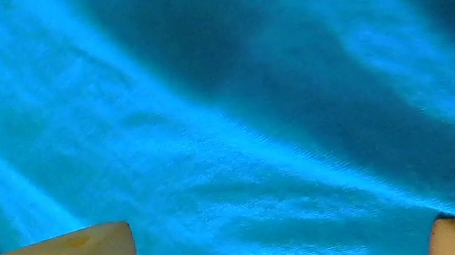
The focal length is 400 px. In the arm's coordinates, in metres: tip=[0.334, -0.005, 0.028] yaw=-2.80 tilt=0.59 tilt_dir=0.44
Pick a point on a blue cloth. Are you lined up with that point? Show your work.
Blue cloth: at (268, 56)
Where the gripper would land: (321, 194)
Error right in the picture ≈ -0.016 m
Error up in the picture ≈ 0.036 m
Picture right, in the arm's axes = (cos(yaw), sin(yaw)) = (cos(-2.80), sin(-2.80)) = (-0.942, -0.335)
Picture up, in the arm's axes = (-sin(yaw), cos(yaw)) = (0.335, -0.942)
Move = error right × picture right + error up × picture up = -0.016 × (-0.942, -0.335) + 0.036 × (0.335, -0.942) = (0.027, -0.029) m
Target = tip + move = (0.334, -0.005) + (0.027, -0.029) = (0.361, -0.034) m
Length of the move = √(0.027² + (-0.029)²) = 0.040 m
Lined up (within 0.02 m)? 0.040 ≥ 0.02, so no
